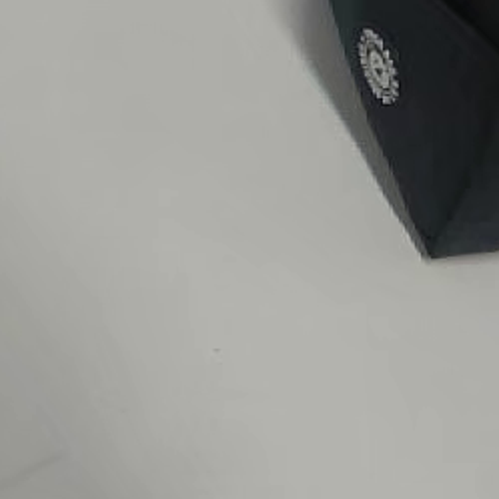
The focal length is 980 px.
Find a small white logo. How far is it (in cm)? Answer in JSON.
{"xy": [375, 57], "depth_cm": 42.0}
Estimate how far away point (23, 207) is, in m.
0.441
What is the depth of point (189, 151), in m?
0.459
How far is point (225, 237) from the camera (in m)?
0.431
